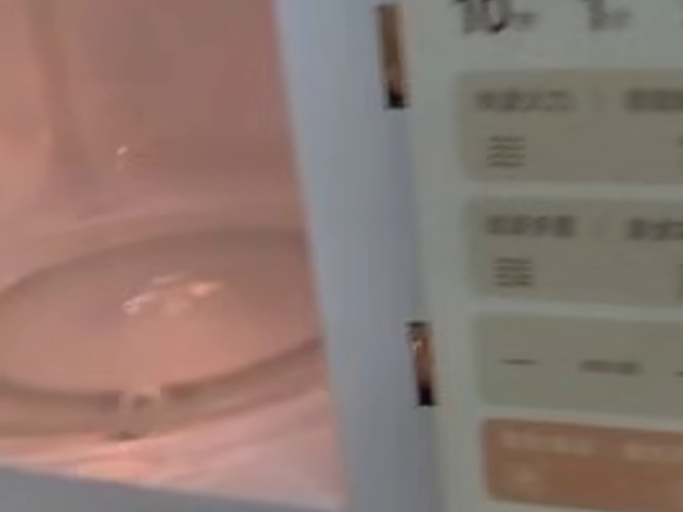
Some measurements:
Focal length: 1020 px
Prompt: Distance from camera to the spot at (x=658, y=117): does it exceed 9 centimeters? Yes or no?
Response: Yes.

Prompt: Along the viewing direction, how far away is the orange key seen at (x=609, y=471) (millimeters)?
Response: Roughly 222 millimeters.

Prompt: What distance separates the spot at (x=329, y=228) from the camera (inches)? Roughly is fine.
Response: The camera is 9 inches from the spot at (x=329, y=228).

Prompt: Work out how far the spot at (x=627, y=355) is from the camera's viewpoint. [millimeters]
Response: Close to 210 millimeters.

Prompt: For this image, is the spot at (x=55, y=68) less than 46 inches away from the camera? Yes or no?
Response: Yes.

